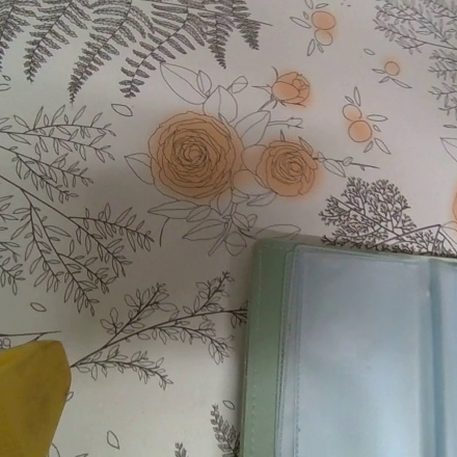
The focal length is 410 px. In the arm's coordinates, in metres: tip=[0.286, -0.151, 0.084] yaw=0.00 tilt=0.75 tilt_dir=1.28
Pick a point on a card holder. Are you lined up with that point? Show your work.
Card holder: at (358, 337)
Going straight down, the gripper lands at: (220, 340)
Error right in the image ≈ 0.059 m
Error up in the image ≈ 0.000 m
Image right, in the arm's axes = (cos(yaw), sin(yaw)) = (cos(0.00), sin(0.00)) = (1.000, 0.000)
Image up, in the arm's axes = (-sin(yaw), cos(yaw)) = (0.000, 1.000)
Move = error right × image right + error up × image up = 0.059 × (1.000, 0.000) + 0.000 × (0.000, 1.000) = (0.059, 0.000) m
Target = tip + move = (0.286, -0.151) + (0.059, 0.000) = (0.345, -0.151) m
Distance to move = √(0.059² + 0.000²) = 0.059 m
Lined up (within 0.02 m)? 0.059 ≥ 0.02, so no
